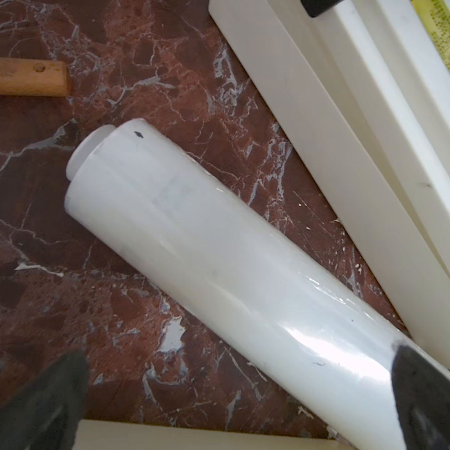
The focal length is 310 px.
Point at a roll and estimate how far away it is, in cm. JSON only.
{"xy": [143, 197], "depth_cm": 15.6}
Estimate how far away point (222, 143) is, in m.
0.248
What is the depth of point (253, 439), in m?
0.189
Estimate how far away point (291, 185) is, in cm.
25.4
